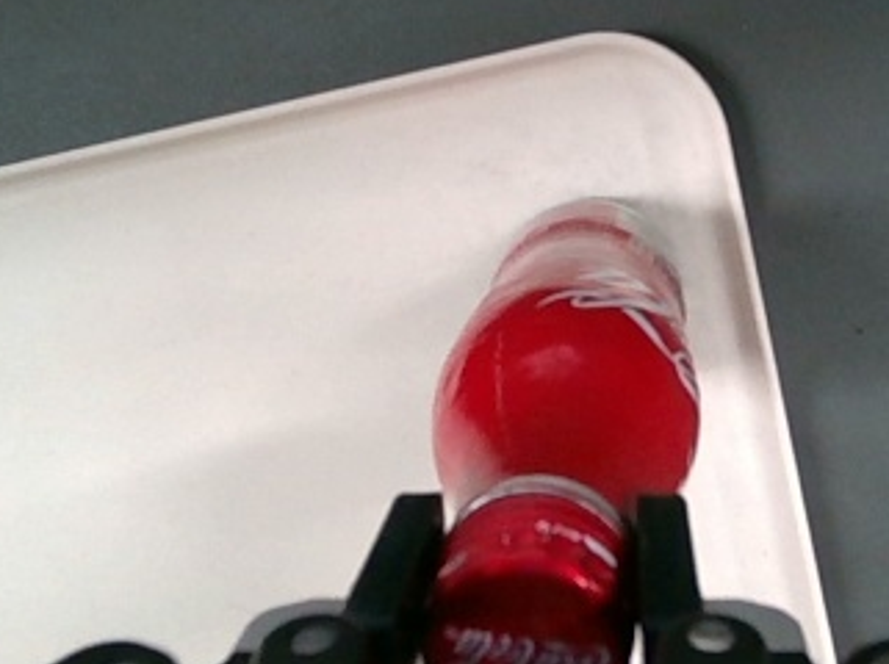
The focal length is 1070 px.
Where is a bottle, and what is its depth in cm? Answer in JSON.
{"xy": [563, 416], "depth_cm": 17.7}
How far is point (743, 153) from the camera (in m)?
0.304
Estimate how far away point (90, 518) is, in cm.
33.0
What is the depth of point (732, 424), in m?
0.313
